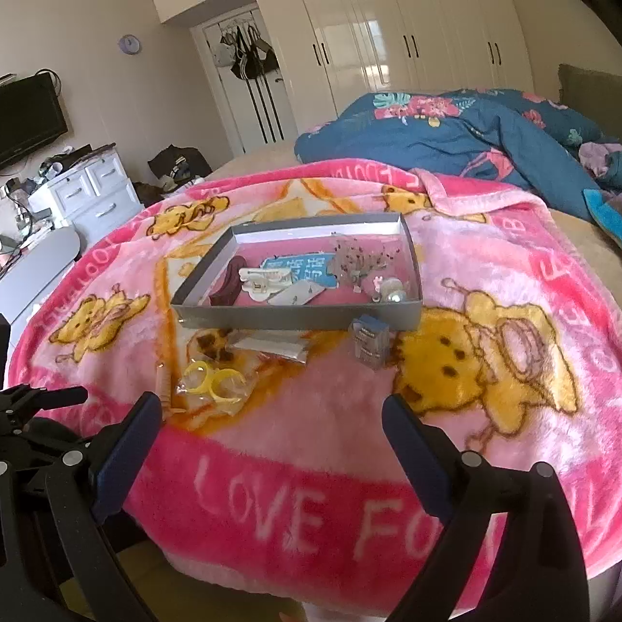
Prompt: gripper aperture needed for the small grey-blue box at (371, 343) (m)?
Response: 0.035 metres

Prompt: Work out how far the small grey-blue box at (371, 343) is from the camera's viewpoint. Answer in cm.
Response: 25.7 centimetres

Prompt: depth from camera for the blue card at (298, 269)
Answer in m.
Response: 0.419 metres

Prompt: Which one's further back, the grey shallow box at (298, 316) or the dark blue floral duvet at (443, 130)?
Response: the dark blue floral duvet

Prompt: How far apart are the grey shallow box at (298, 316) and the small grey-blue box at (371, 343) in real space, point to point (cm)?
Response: 9.1 centimetres

